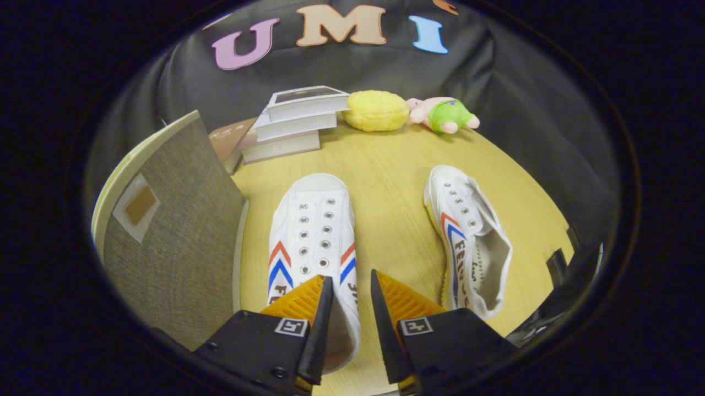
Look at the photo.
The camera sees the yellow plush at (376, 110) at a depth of 0.368 metres.
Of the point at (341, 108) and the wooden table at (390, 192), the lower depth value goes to the wooden table at (390, 192).
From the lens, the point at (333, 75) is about 0.590 metres away.
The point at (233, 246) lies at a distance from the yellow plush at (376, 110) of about 0.418 metres.
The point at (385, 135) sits 0.417 metres from the camera.
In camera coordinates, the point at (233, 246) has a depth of 0.183 metres.
